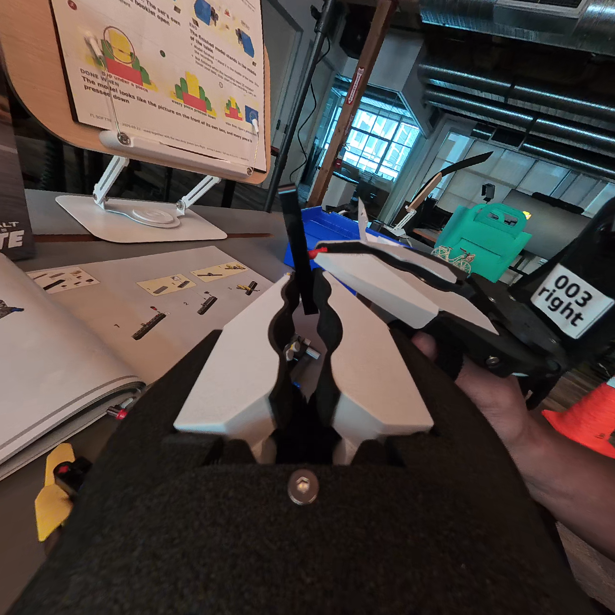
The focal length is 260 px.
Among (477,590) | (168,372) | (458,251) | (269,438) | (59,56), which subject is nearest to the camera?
(477,590)

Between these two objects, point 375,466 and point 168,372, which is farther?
point 168,372

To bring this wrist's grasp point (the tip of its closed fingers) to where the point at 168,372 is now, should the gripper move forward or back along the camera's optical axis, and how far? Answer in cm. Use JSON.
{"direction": "back", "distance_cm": 7.4}

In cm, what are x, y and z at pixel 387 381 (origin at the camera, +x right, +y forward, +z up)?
(2.3, 7.6, -2.2)

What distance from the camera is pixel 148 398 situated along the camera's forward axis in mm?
71

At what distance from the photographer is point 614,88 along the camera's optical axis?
358.9 cm

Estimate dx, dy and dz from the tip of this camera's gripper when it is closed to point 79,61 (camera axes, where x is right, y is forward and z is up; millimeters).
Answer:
(-229, 107, 233)

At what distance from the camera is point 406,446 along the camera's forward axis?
0.060 m

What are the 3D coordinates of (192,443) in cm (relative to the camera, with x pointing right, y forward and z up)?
(-2.7, 6.1, -3.2)

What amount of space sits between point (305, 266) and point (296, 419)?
5.99 inches

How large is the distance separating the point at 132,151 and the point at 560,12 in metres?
3.767

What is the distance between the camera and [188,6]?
33.1 centimetres

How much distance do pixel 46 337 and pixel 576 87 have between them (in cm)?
639.2

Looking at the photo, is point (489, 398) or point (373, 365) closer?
point (373, 365)

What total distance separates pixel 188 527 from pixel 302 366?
0.240m

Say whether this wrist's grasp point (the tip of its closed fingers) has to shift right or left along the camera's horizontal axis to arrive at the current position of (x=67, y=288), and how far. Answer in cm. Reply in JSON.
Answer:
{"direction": "left", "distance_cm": 23.5}

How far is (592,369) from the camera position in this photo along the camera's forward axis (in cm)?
320.4

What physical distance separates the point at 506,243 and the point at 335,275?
52.80 inches

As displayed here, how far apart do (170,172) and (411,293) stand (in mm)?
1584

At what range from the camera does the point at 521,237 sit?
43.50 inches

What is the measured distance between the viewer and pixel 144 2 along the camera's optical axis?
294 millimetres

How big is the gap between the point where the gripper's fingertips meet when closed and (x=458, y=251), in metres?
1.230

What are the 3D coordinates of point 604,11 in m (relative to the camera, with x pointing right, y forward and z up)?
(2.414, 2.099, 2.412)

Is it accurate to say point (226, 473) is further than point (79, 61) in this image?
No

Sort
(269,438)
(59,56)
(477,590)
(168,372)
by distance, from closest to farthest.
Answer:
(477,590) → (168,372) → (269,438) → (59,56)

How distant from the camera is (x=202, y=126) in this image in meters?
0.372

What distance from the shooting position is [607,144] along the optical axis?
13.409 feet
